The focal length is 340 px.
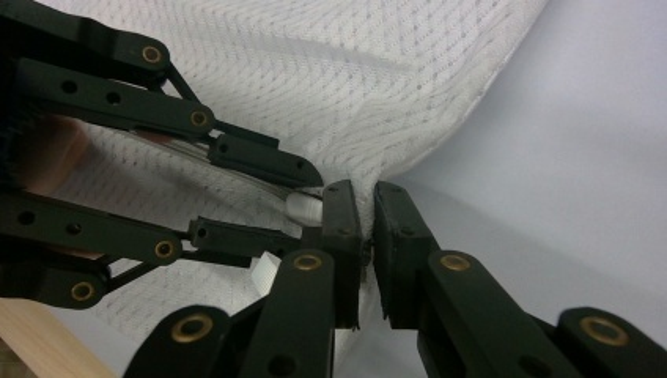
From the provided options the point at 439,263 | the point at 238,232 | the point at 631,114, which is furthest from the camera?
the point at 631,114

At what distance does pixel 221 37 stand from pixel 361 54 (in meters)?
0.080

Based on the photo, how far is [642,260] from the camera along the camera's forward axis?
119 millimetres

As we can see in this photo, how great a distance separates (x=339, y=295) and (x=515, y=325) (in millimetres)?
36

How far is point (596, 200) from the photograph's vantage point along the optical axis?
0.127 meters

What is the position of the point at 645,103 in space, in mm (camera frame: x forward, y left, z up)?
(130, -120, 33)

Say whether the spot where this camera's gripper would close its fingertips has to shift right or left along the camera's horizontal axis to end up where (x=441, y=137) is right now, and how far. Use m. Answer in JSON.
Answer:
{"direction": "right", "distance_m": 0.027}

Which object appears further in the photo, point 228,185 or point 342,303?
point 228,185

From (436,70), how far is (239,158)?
0.078 m

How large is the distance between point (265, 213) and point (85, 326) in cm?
12.0

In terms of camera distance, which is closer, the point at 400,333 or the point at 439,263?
the point at 439,263

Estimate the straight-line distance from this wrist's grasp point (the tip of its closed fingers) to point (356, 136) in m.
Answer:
0.030

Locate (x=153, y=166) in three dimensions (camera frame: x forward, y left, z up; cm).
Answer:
(17.0, 9.0, 1.1)

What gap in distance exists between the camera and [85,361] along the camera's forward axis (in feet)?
0.570

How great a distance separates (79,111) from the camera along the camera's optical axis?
103 mm

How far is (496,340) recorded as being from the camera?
0.160 ft

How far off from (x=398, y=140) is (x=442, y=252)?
0.051 meters

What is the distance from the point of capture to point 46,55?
0.108m

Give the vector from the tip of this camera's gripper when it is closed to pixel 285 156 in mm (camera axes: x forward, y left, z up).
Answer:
(0, 24, 17)

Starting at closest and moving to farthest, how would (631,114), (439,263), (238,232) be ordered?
1. (439,263)
2. (238,232)
3. (631,114)

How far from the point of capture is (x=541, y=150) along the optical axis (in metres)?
0.136

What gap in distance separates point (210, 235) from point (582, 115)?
0.476ft

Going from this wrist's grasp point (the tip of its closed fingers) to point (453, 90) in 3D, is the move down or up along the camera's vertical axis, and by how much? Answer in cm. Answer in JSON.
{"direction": "up", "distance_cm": 4.0}

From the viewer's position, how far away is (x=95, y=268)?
0.352 ft

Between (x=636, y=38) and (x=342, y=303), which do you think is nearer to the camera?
(x=342, y=303)

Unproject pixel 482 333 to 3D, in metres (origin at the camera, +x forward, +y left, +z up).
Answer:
(0.050, -0.022, -0.021)

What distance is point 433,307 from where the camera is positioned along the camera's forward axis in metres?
0.069
